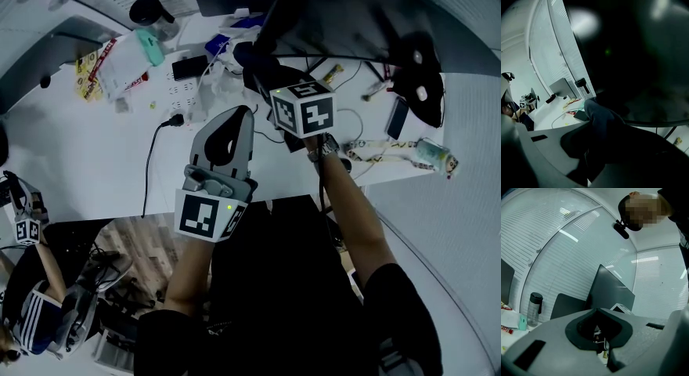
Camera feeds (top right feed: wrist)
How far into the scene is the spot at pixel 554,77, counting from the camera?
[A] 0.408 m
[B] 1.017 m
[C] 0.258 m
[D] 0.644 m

[D] 0.644 m

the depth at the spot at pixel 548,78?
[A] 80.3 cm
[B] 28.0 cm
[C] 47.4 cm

[A] 80.3 cm

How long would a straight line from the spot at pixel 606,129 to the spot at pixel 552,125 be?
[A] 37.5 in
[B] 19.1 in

[B] 19.1 in

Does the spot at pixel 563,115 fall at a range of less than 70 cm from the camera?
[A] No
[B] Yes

[B] Yes

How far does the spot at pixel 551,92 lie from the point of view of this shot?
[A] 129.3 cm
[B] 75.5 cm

[A] 129.3 cm

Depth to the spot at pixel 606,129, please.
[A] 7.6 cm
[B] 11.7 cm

[A] 7.6 cm

